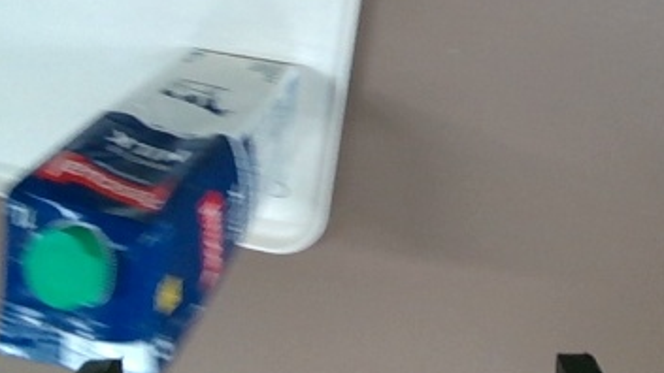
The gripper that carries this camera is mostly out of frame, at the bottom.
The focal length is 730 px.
Is the blue milk carton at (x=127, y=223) less than 30 centimeters away from the gripper tips or not? (Y/N) Y
What's the along-axis gap between the gripper tips and the ribbed green cap? In the gripper's forward direction, the gap from the tips to the ribbed green cap measures 10.9 centimeters.
For alignment with the ribbed green cap, is a left correction of the hand required? (Y/N) Y
